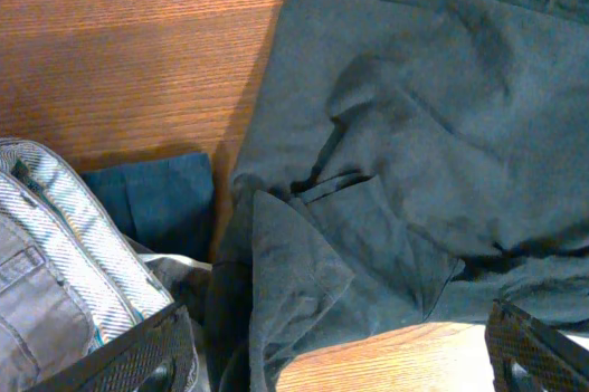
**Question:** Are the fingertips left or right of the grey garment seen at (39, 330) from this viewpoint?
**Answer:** right

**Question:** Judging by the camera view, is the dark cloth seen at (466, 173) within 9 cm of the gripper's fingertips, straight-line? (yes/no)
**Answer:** no

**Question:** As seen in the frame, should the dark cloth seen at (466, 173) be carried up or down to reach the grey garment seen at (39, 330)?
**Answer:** down

